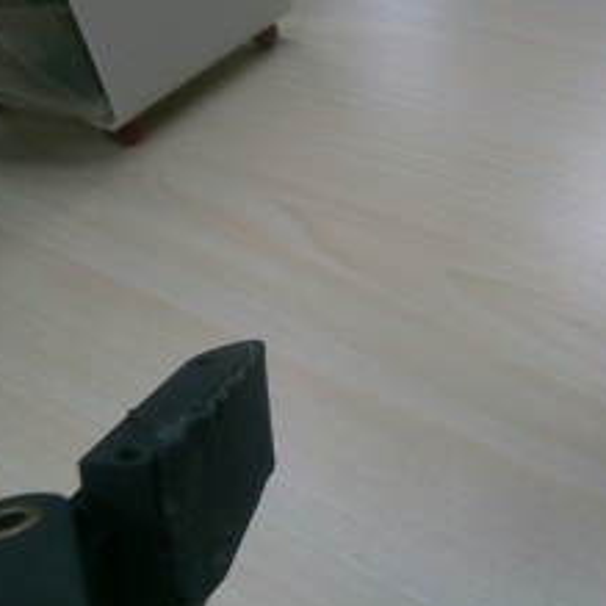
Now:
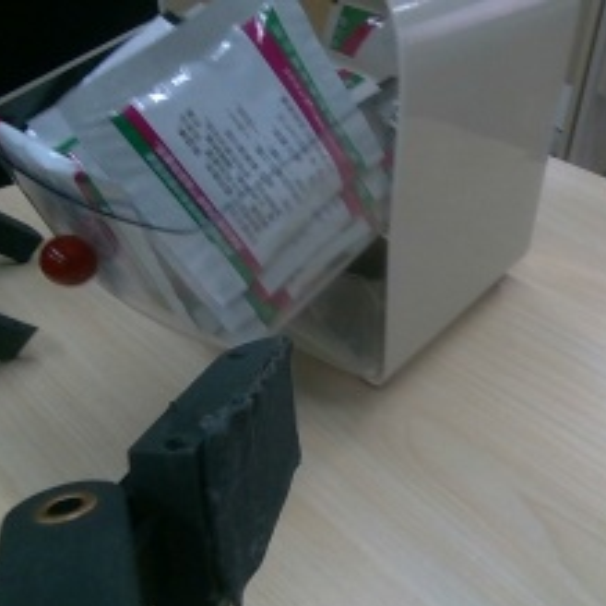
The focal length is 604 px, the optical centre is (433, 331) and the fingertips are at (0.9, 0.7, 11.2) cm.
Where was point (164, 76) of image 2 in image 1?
out of view
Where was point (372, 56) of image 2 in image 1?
out of view
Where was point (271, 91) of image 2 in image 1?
out of view
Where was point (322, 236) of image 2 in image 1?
out of view
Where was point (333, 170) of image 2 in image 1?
out of view
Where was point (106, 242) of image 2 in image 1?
out of view
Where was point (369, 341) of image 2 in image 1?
[80, 74]
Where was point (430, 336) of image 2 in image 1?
[178, 83]
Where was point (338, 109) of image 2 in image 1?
out of view
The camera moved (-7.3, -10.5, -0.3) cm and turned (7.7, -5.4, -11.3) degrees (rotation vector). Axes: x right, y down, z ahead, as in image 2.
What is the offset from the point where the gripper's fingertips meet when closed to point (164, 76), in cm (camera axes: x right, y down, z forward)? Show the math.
Match in image 1: out of view, so can't triangulate
Depth ≈ 16.8 cm
Right of the camera = (x − centre x) × depth ÷ focal length = (164 − 433) × 16.8 ÷ 604 = -7.5 cm
Down from the camera = (y − centre y) × depth ÷ focal length = (76 − 331) × 16.8 ÷ 604 = -7.1 cm
Offset = (right, down, depth) − fingertips = (-7.5, -7.1, 16.8) − (0.9, 0.7, 11.2) = (-8.4, -7.8, 5.6) cm
Would closing now pinch that exact spot? no
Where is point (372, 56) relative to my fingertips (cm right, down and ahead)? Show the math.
Match in image 1: out of view, so can't triangulate
Depth ≈ 26.5 cm
Right of the camera = (x − centre x) × depth ÷ focal length = (372 − 433) × 26.5 ÷ 604 = -2.7 cm
Down from the camera = (y − centre y) × depth ÷ focal length = (56 − 331) × 26.5 ÷ 604 = -12.1 cm
Offset = (right, down, depth) − fingertips = (-2.7, -12.1, 26.5) − (0.9, 0.7, 11.2) = (-3.6, -12.8, 15.3) cm
Would closing now pinch that exact spot? no
